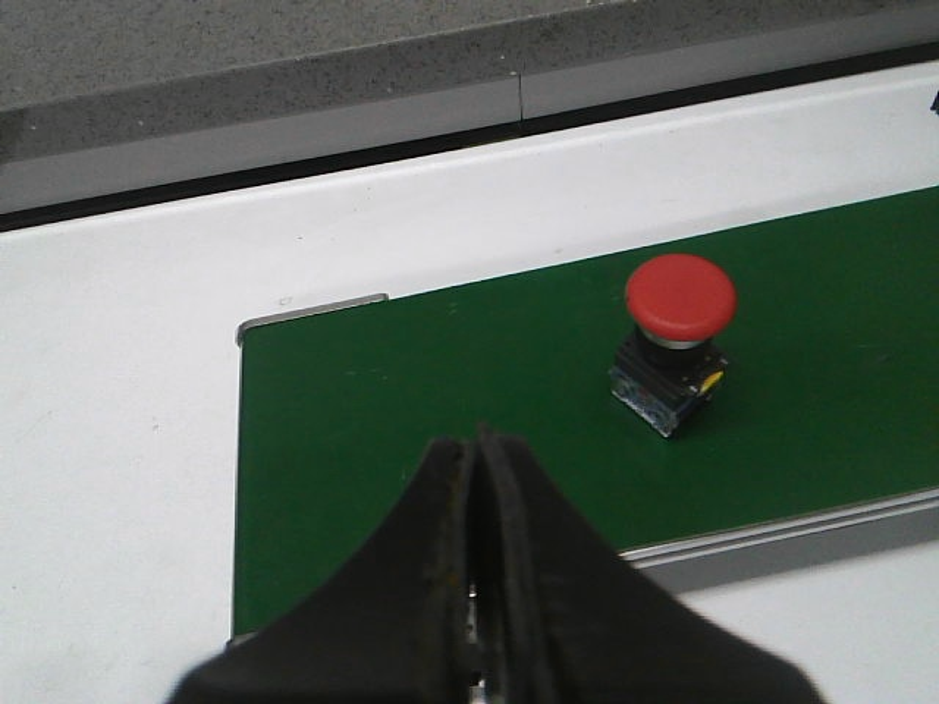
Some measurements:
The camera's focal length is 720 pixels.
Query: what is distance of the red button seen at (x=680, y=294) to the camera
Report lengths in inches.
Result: About 9.8 inches from the camera.
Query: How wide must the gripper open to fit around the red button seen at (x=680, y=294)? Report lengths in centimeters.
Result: 3.6 centimeters
